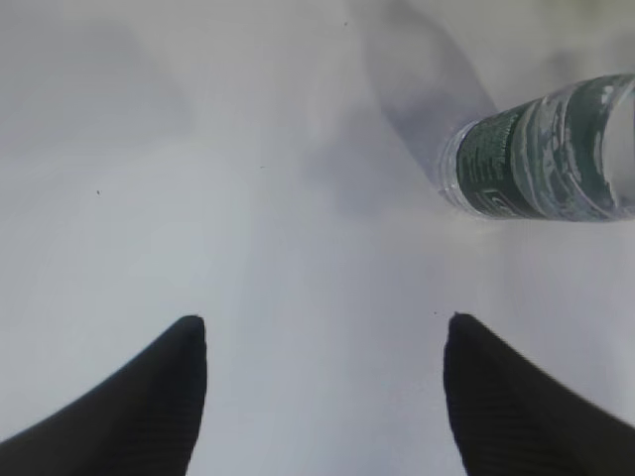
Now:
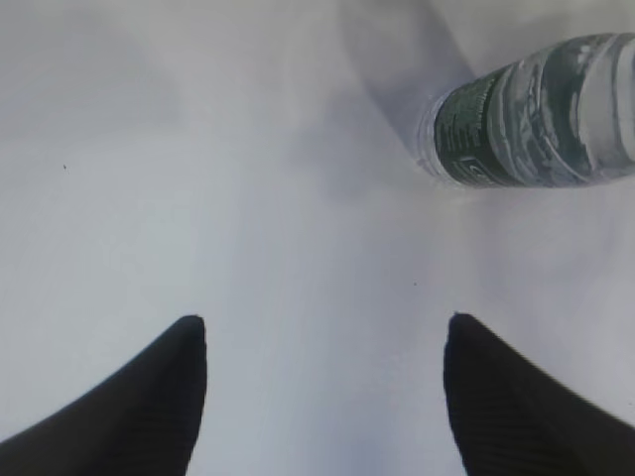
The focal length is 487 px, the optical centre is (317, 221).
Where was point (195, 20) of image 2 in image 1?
[229, 51]
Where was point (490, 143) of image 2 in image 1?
[513, 176]
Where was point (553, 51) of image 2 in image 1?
[576, 90]
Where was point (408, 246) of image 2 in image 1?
[427, 274]
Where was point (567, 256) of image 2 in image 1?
[586, 290]
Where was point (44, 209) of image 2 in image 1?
[76, 226]
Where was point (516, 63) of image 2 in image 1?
[539, 100]
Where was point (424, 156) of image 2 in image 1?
[445, 186]
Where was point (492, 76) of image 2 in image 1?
[515, 112]
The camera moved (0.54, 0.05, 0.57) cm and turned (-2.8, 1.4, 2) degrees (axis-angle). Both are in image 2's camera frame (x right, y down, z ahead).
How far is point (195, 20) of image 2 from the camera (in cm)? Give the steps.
Match in image 1: (229, 51)
Lens distortion: small
Without the rotation = (229, 51) rotated by (2.8, -1.4, -2) degrees = (208, 26)
Disparity in x = 208 − 195 = 13 px
Pixels from centre = 208 − 317 = -109 px
Depth = (focal length × move right − pixels from centre × move ahead) / disparity = (487 × 0.54 − (-109) × 0.57) / 13 = (262.98 − (-62.13)) / 13 = 325.11 / 13 = 25.0 cm
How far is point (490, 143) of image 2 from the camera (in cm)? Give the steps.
Match in image 1: (513, 176)
Lens distortion: small
Without the rotation = (513, 176) rotated by (2.8, -1.4, -2) degrees = (498, 146)
Disparity in x = 498 − 490 = 8 px, too small to triangulate
Estimated depth ≈ 20.9 cm
